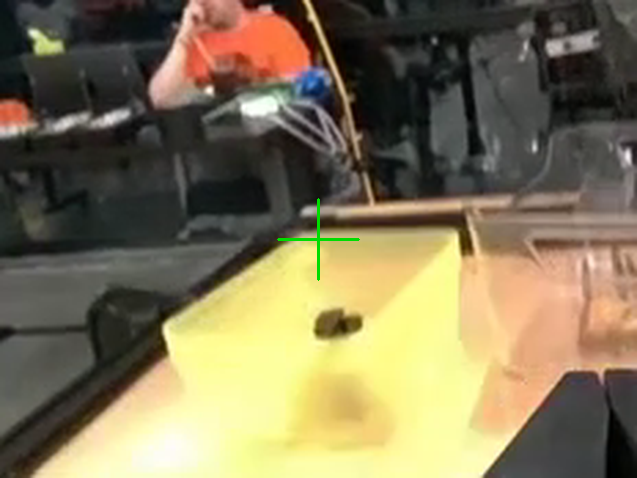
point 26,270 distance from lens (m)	4.06
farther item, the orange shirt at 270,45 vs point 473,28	point 473,28
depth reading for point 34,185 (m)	3.93
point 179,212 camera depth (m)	3.77
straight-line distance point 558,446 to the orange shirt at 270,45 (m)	2.97
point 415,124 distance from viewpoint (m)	3.63
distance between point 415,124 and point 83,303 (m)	1.43
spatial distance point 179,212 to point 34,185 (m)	0.62
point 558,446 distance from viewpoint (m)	0.08
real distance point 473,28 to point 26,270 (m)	2.13
